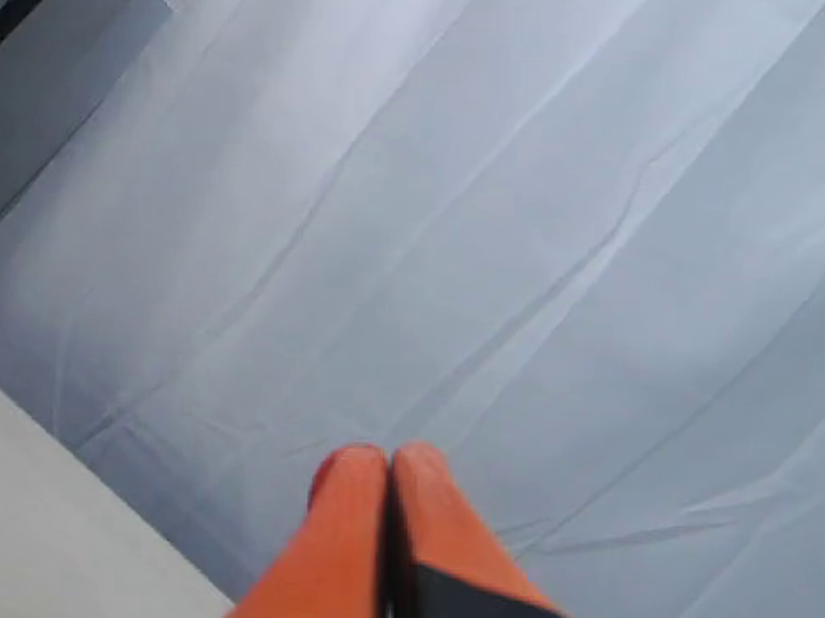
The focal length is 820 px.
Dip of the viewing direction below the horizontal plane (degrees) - 2 deg
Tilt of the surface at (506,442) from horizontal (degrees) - 87 deg
